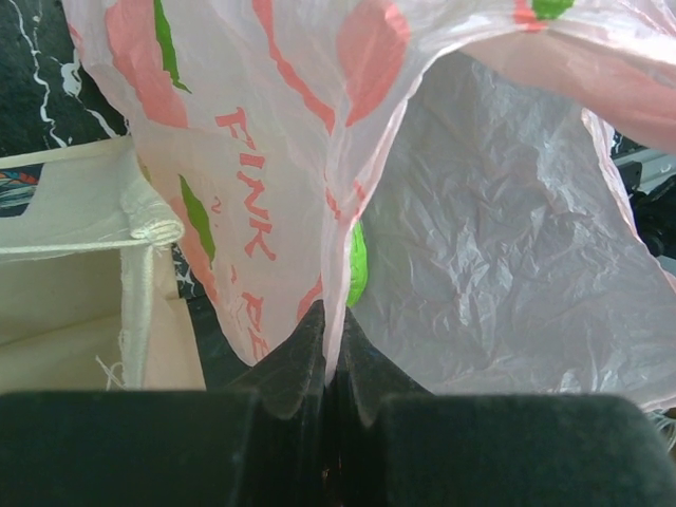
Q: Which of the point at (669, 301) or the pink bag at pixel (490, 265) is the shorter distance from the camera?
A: The point at (669, 301).
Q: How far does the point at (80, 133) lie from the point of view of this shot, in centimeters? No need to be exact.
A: 32 centimeters.
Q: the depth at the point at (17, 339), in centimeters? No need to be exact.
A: 34 centimeters.
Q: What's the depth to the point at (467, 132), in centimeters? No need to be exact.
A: 34 centimeters.
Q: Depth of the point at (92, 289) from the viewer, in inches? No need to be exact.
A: 14 inches.
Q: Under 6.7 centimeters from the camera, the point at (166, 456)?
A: Yes.
